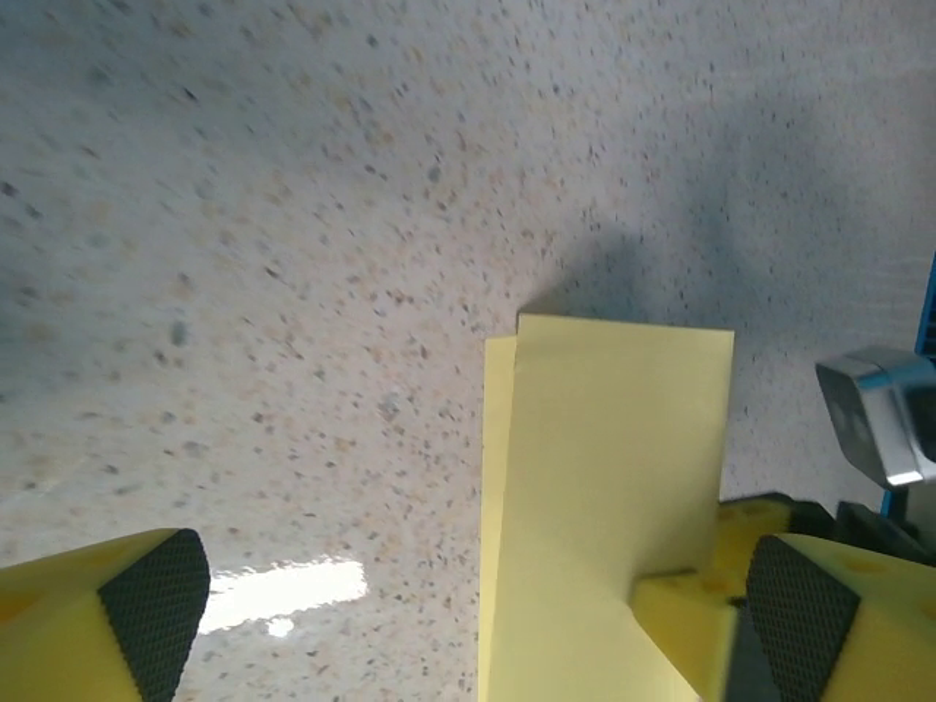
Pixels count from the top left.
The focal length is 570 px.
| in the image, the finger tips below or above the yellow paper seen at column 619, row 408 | below |
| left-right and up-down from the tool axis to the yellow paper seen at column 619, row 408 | 5.0 cm right, then 3.7 cm down |
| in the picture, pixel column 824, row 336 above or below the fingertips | above |
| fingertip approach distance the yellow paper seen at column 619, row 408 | 10.4 cm |
